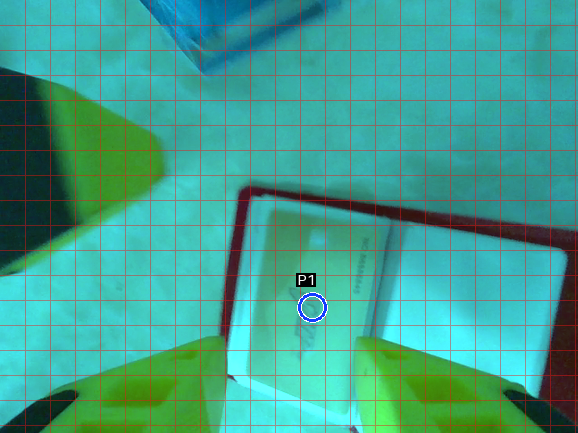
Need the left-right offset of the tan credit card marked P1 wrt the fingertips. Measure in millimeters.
right: 11 millimeters
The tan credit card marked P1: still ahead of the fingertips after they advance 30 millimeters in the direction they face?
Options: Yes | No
Yes
